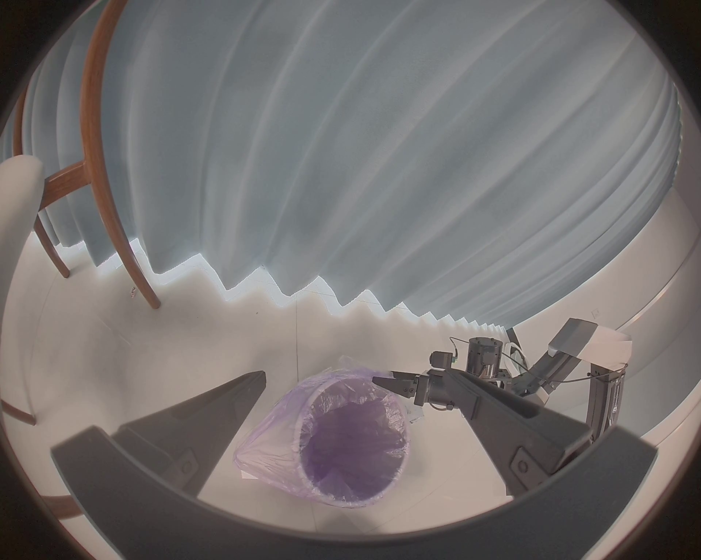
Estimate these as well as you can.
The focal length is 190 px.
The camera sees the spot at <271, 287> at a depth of 574 mm.
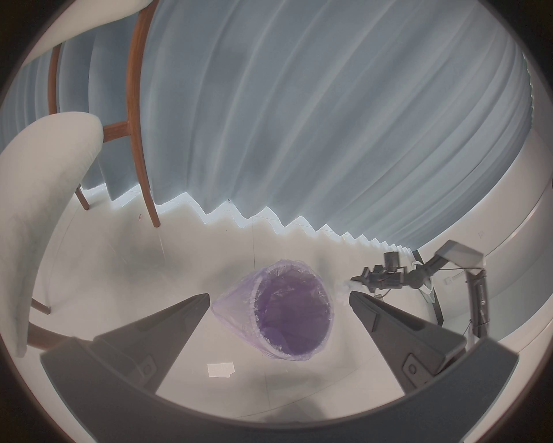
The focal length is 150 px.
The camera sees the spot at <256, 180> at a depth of 521 mm.
